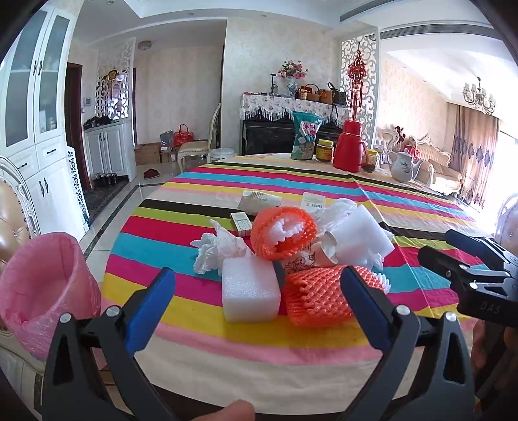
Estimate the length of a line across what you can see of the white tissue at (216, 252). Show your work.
Real size ≈ 7.6 cm
Opposite edges: (199, 274), (232, 234)
Apparent size = sqrt((232 - 199)^2 + (274 - 234)^2) = 52 px
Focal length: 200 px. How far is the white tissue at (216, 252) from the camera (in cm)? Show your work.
Distance from the camera = focal length * real size / apparent size = 200 * 7.6 / 52 = 29.2 cm
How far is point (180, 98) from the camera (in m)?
3.320
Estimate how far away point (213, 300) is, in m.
0.237
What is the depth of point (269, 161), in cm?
85.4
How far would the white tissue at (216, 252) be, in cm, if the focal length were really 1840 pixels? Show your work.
Distance from the camera = focal length * real size / apparent size = 1840 * 7.6 / 52 = 268.9 cm
